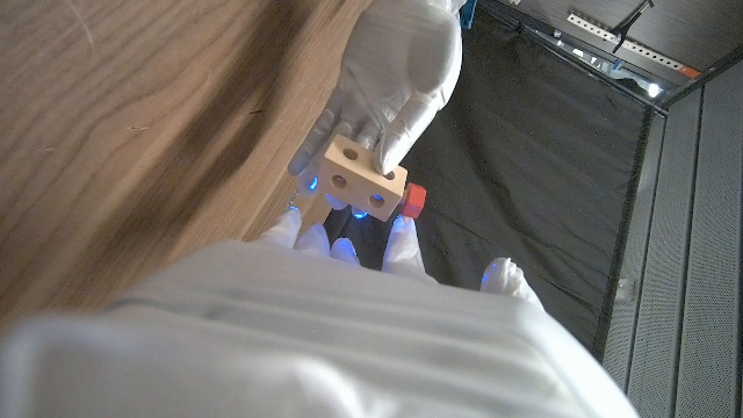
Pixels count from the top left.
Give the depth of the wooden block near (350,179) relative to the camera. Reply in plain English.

200 mm or so.

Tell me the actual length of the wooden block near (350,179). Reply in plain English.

I'd put the wooden block near (350,179) at 66 mm.

